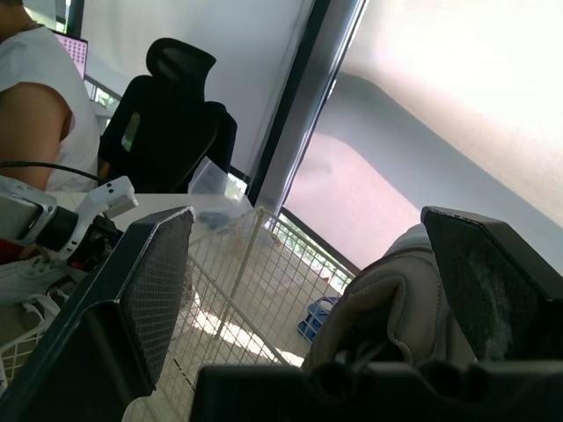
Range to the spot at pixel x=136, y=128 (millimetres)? 1160 mm
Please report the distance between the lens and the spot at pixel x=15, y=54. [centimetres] 63.6 cm
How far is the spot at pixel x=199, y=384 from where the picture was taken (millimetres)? 51 mm
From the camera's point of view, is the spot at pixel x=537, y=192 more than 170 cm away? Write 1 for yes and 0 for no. 0
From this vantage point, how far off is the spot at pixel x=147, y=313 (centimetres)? 6.8 cm
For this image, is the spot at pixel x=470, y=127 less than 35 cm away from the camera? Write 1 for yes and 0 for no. 0
